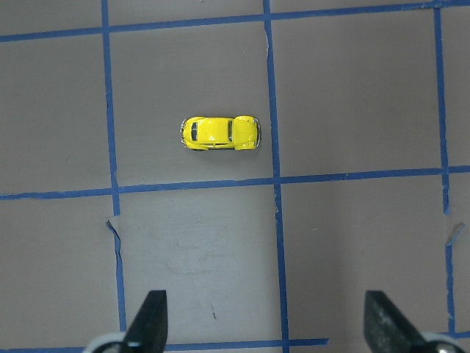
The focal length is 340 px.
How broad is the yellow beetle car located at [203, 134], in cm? 4.2cm wide.
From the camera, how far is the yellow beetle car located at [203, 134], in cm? Estimated at 46.9cm.
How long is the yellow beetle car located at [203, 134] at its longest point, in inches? I'd put the yellow beetle car located at [203, 134] at 4.4in.
